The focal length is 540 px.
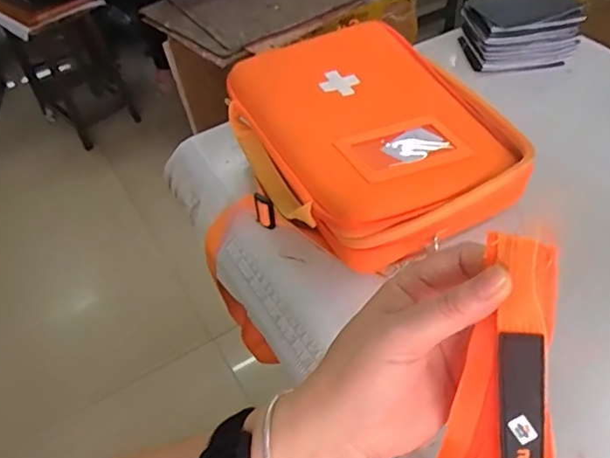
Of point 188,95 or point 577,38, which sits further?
point 188,95

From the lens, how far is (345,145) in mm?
456

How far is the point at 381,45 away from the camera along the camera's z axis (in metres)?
0.553

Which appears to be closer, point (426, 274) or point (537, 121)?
point (426, 274)

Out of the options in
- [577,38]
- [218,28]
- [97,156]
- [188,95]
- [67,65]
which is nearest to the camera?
[577,38]

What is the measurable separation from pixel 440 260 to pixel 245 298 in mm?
266

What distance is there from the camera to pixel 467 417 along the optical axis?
24.2 centimetres

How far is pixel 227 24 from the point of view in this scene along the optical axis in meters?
1.467

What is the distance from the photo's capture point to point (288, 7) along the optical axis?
5.040ft

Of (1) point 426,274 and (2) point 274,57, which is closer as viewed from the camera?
(1) point 426,274

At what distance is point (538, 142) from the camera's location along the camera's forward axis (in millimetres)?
635

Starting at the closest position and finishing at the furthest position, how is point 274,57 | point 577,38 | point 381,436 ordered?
point 381,436
point 274,57
point 577,38

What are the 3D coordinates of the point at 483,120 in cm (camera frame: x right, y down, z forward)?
(16.2, -9.7, 48.4)

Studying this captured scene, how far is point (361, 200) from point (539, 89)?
348mm

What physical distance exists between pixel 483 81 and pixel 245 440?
51.3cm

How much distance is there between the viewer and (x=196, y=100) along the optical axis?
1744mm

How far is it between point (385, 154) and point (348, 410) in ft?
0.862

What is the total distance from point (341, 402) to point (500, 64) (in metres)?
0.512

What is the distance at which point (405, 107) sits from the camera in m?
0.499

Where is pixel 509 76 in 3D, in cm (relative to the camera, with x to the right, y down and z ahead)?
(23.8, -17.6, 62.5)

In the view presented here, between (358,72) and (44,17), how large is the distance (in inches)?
67.77

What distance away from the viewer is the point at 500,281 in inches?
8.47

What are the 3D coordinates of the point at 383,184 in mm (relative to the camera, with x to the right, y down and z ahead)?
(61, -34, 419)
